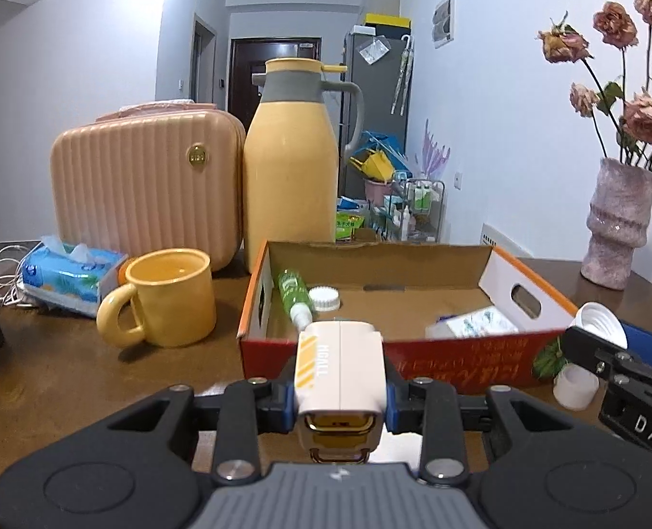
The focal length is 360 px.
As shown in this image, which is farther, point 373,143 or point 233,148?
point 373,143

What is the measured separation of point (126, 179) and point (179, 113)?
11.7 centimetres

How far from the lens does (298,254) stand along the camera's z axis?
46.6 centimetres

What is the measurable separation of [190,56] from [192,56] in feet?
0.784

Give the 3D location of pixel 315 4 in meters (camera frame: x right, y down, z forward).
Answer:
(-0.174, -3.289, 3.651)

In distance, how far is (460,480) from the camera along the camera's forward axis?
0.053 m

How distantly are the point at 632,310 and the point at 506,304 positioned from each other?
11.30 inches

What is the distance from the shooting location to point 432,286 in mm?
498

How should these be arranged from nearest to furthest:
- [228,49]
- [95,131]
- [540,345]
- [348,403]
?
[348,403] → [540,345] → [95,131] → [228,49]

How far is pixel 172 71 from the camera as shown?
8.089 ft

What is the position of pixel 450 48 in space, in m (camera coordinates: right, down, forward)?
(0.740, -1.333, 1.802)

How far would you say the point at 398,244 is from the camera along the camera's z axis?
1.546 ft

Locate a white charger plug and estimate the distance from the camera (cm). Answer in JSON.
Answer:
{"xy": [341, 370], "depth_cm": 11.8}

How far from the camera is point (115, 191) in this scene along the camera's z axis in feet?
1.437

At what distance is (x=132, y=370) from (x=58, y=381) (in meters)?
0.086

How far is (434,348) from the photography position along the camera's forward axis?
26.3 centimetres

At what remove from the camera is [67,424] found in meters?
0.226

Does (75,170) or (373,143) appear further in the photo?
(373,143)
